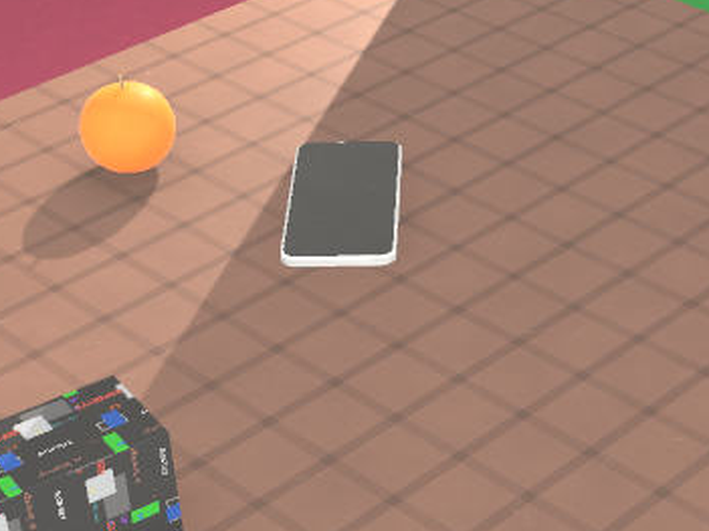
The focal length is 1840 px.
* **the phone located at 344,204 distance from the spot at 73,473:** 38.5 cm.
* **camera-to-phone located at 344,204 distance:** 125.8 cm.
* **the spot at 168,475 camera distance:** 96.2 cm.
